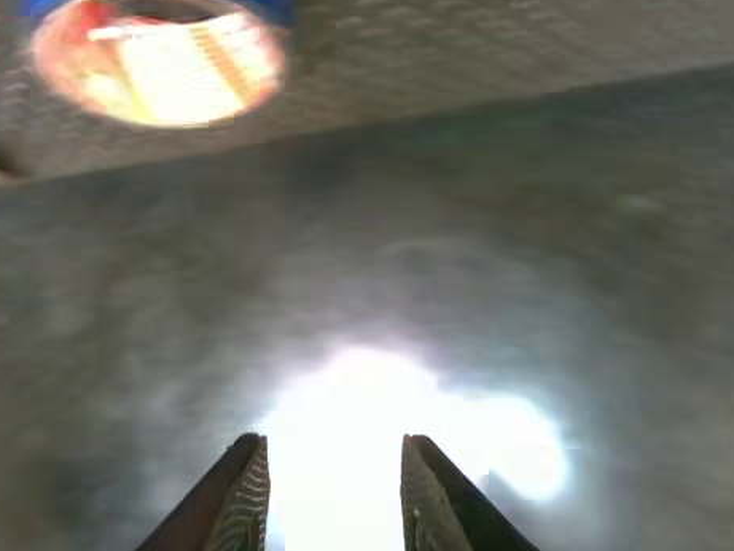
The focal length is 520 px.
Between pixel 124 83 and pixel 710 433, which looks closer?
pixel 124 83

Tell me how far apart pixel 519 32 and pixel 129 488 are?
42.0 centimetres

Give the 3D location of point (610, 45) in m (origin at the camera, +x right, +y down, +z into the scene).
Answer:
(0.143, -0.136, 0.317)

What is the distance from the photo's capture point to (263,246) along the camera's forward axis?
0.395 m

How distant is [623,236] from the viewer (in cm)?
37.6

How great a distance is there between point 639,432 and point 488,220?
181mm

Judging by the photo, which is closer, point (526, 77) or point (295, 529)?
point (526, 77)

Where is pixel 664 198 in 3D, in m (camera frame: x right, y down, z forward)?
(0.205, -0.053, 0.373)

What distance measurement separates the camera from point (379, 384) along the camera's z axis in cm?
38.7

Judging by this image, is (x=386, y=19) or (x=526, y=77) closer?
(x=386, y=19)

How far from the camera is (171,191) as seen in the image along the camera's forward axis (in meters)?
0.401

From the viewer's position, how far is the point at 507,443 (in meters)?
0.379

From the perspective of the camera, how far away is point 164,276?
0.400 meters

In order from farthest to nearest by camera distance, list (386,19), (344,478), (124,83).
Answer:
1. (344,478)
2. (386,19)
3. (124,83)

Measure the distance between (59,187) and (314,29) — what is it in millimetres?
272

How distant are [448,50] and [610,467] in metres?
0.300

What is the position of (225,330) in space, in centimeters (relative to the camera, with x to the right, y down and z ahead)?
(-11.0, 4.2, 39.5)

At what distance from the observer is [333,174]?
0.392 m

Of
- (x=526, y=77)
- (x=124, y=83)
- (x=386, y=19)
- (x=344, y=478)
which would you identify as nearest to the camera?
(x=124, y=83)

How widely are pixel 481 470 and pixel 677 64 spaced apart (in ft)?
1.013

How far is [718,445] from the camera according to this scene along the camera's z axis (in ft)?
1.212

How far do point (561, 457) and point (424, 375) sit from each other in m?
0.112

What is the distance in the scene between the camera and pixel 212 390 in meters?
0.395
